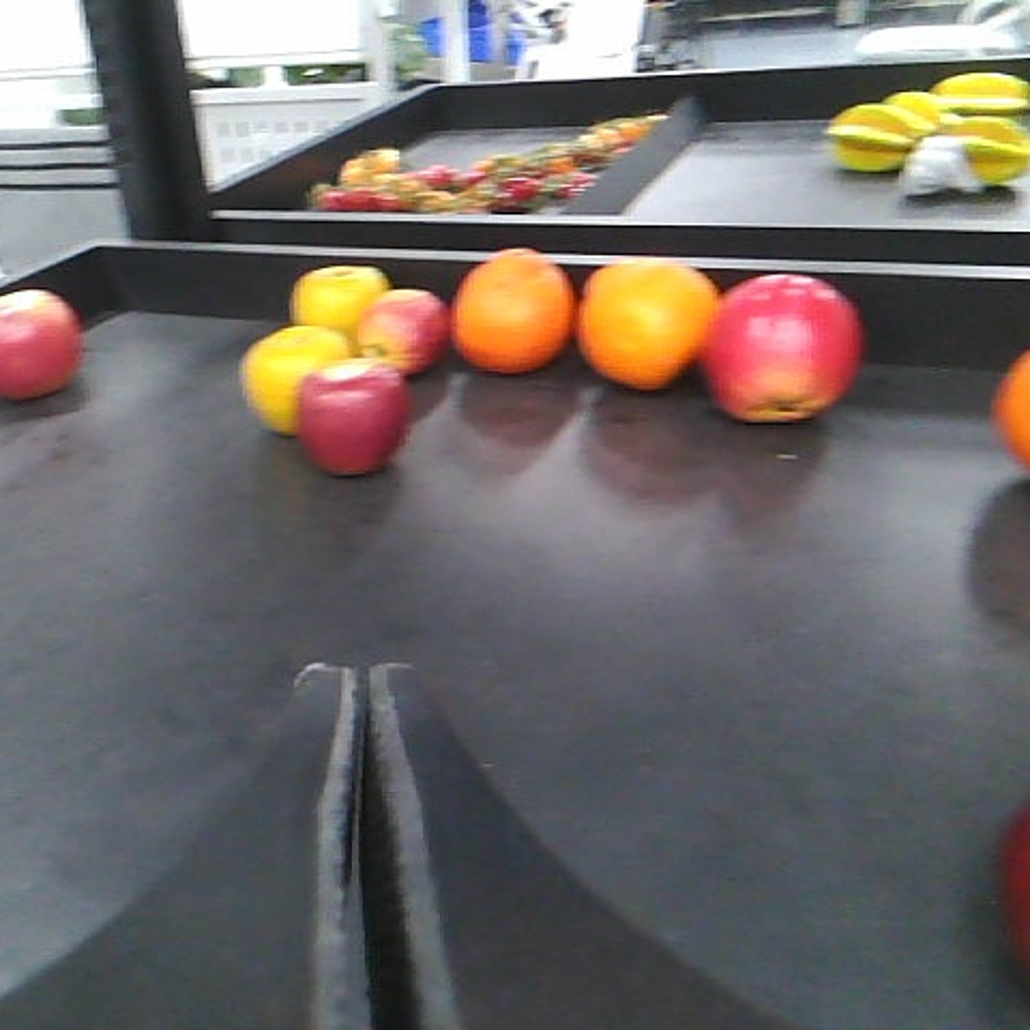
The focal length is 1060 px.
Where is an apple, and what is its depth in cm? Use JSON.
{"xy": [786, 342], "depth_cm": 68.0}
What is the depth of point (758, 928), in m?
0.384
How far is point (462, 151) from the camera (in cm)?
159.5
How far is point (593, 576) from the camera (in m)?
0.593
